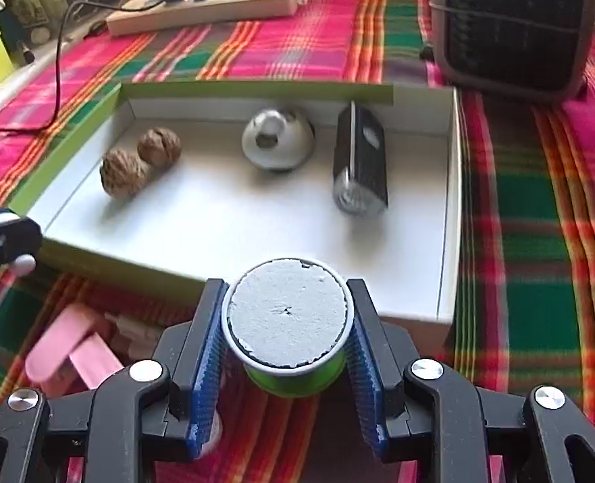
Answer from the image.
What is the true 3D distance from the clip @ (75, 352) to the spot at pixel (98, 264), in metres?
0.044 metres
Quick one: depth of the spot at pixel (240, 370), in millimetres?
170 millimetres
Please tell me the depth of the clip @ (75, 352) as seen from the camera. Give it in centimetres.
15.8 centimetres
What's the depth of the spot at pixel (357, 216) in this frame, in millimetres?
210 millimetres
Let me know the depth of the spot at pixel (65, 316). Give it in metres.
0.170 metres
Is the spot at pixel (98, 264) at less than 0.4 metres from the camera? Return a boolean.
True
